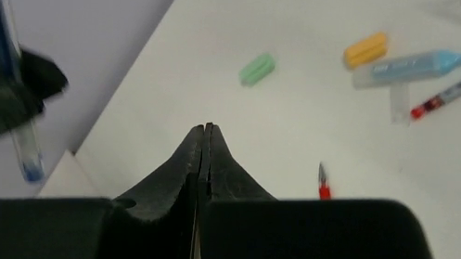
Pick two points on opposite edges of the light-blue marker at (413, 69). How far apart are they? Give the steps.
Physical size ≈ 2.3 cm
Edges: (411, 56), (415, 79)
Size in pixels = √((415 − 411)² + (79 − 56)²) = 23 px
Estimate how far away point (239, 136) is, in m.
0.441
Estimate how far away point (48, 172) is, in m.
0.669
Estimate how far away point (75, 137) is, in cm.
67.4
